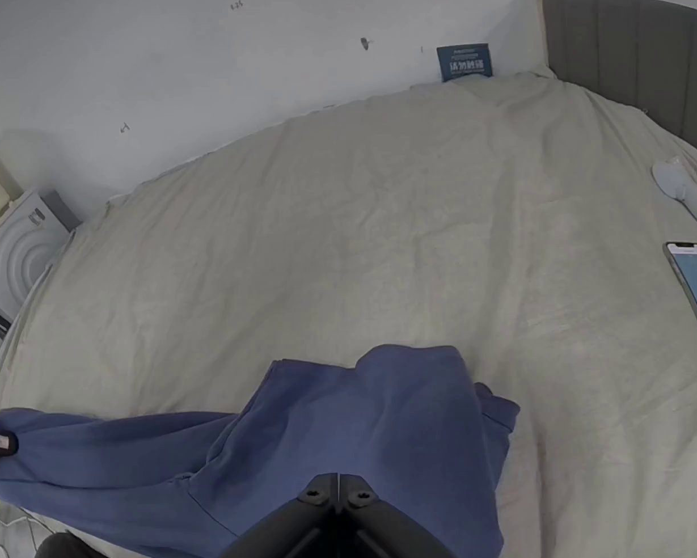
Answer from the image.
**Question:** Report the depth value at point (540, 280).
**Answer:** 0.273 m

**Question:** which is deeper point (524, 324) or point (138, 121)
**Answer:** point (138, 121)

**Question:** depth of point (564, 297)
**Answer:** 0.253 m

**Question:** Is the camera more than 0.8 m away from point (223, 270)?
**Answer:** no

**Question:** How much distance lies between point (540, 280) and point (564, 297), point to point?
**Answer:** 0.029 m

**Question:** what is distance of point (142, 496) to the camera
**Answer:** 0.207 m

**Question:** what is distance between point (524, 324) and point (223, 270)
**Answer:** 0.371 m

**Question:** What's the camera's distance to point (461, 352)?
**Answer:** 0.248 m

